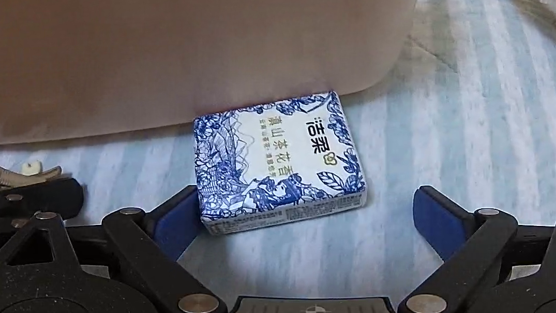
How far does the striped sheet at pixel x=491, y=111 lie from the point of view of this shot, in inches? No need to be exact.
The camera is 7 in from the striped sheet at pixel x=491, y=111.

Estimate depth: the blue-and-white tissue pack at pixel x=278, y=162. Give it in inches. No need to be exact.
Maybe 6 in.

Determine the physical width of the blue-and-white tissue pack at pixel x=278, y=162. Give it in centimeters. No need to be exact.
I'd estimate 6 cm.

